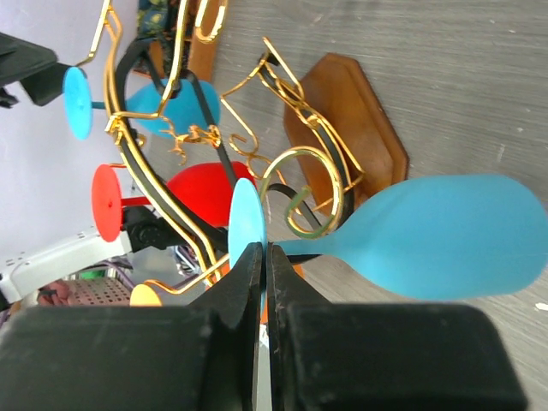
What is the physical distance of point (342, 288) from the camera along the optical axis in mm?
458

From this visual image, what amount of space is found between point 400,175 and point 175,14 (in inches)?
20.19

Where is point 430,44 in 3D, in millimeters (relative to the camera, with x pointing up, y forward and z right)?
(179, 360, 174)

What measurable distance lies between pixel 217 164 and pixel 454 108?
265 mm

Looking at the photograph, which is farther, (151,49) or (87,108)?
(151,49)

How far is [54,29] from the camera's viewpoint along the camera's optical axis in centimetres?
67.6

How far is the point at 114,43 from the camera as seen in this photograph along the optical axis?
283mm

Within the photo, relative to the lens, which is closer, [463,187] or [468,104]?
[463,187]

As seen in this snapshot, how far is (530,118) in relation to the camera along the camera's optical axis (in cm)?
30.3

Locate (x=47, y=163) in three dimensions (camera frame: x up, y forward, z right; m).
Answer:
(0.105, 0.770, -0.513)

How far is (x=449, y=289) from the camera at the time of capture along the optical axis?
0.17 metres

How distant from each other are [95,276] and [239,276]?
0.97 m

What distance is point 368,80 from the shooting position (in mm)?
413

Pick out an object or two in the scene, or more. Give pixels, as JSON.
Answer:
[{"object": "teal wine glass", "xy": [445, 235]}]

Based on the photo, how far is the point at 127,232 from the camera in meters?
0.60

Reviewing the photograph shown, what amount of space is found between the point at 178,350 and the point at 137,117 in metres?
0.24

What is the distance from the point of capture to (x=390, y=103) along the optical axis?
396mm
